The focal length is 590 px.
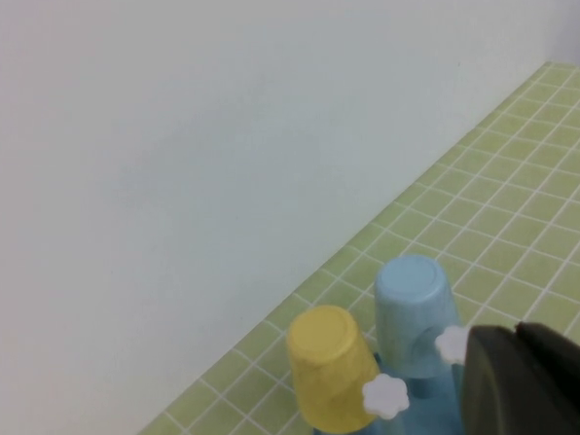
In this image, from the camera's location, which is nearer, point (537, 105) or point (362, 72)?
point (362, 72)

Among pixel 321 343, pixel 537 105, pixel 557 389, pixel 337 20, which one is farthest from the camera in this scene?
pixel 537 105

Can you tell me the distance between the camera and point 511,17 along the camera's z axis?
0.88 meters

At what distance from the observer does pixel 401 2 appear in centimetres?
69.1

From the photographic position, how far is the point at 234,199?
2.036 ft

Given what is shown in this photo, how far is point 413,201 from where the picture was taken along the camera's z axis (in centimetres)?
86.5

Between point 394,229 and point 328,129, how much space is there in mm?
211

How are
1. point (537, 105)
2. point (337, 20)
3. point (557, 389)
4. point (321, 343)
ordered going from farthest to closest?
1. point (537, 105)
2. point (337, 20)
3. point (321, 343)
4. point (557, 389)

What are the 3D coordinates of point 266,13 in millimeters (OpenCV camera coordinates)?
(-22, -192, 557)

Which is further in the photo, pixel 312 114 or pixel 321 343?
pixel 312 114

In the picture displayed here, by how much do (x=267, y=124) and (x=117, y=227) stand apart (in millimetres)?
187

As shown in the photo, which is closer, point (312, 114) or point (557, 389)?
point (557, 389)

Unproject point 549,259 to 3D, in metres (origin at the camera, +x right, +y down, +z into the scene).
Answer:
(0.308, 0.050, 0.713)

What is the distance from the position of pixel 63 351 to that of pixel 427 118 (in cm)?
55.0

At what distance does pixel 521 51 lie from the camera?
0.94 m

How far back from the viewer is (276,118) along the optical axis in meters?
0.62

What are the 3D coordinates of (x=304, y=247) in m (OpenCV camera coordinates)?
(0.018, 0.038, 0.736)

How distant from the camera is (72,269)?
1.696ft

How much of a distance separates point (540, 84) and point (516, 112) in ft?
0.33

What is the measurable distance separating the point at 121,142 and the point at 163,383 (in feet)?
0.94

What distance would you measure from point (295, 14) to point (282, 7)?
0.062 ft

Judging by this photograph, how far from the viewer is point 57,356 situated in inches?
21.33

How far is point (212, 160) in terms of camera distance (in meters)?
0.58
